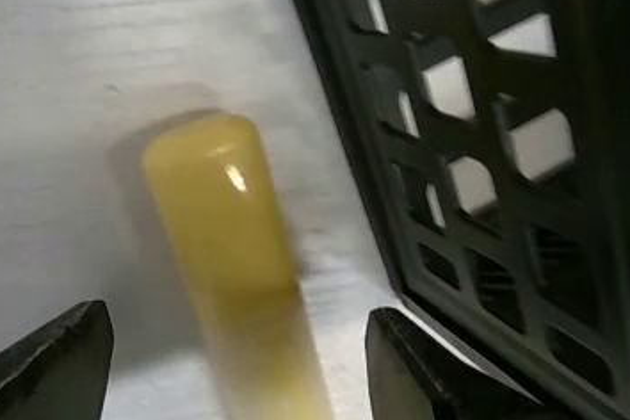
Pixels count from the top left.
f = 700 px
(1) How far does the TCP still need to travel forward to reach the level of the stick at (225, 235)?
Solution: 0.3 inches
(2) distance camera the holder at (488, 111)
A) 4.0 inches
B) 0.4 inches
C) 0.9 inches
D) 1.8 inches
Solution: A
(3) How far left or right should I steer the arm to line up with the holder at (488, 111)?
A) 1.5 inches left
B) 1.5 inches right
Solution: B
